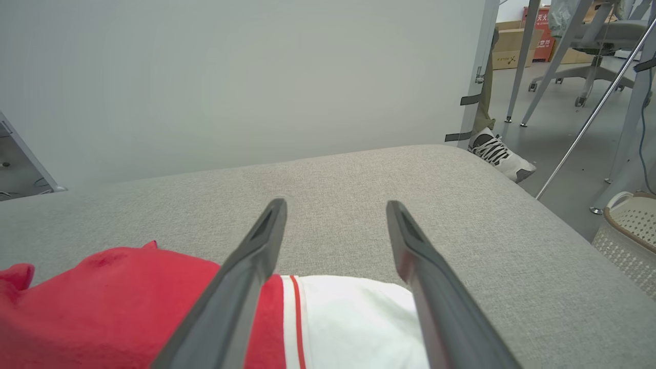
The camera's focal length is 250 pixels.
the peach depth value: No peach visible.
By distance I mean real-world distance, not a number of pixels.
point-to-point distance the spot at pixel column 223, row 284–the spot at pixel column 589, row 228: 105.0 cm.
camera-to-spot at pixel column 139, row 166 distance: 68.3 cm.
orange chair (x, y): Can't see any orange chair.
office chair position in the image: column 597, row 35
